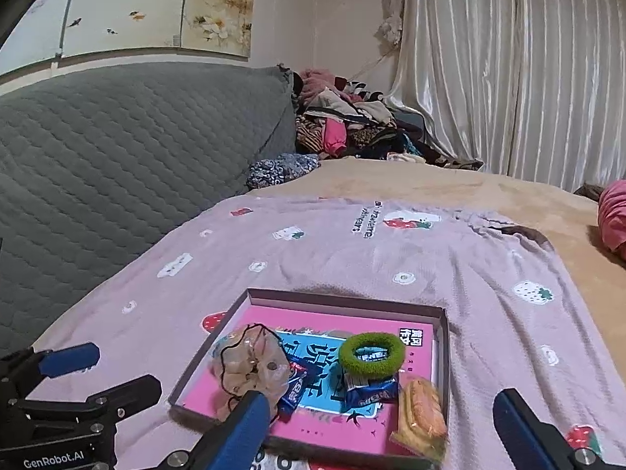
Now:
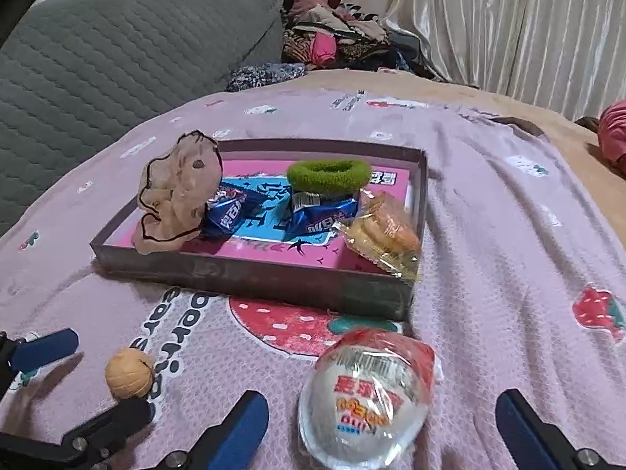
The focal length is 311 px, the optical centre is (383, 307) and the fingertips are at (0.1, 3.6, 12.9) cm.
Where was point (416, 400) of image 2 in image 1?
out of view
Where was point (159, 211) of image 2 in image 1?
[239, 394]
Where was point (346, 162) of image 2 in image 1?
[384, 339]
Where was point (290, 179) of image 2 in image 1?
[343, 364]
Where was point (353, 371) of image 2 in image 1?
out of view
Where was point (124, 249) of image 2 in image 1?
[207, 417]
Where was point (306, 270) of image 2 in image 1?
[368, 455]
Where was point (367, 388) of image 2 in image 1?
out of view
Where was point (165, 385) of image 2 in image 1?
out of view
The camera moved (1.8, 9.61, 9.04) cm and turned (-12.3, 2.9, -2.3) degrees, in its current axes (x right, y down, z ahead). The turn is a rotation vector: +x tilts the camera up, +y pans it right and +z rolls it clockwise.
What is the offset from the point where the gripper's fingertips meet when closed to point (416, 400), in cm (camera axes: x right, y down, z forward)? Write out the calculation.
In image 1: out of view, so can't triangulate
Depth ≈ 12.1 cm
Right of the camera = (x - centre x) * depth / focal length = (416 - 383) * 12.1 / 311 = 1.3 cm
Down from the camera = (y - centre y) * depth / focal length = (400 - 307) * 12.1 / 311 = 3.6 cm
Offset = (right, down, depth) - fingertips = (1.3, 3.6, 12.1) - (0.1, 3.6, 12.9) = (1.2, 0.0, -0.8) cm
Would the fingertips close on that exact spot? yes
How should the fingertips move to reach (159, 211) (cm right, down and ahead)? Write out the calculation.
In image 1: (239, 394)
Lens distortion: too large to triangulate
Depth ≈ 18.0 cm
Right of the camera ≈ -16.8 cm
Down from the camera ≈ -7.2 cm
Offset = (right, down, depth) - fingertips = (-16.8, -7.2, 18.0) - (0.1, 3.6, 12.9) = (-16.9, -10.8, 5.1) cm
Would the fingertips close on that exact spot? no
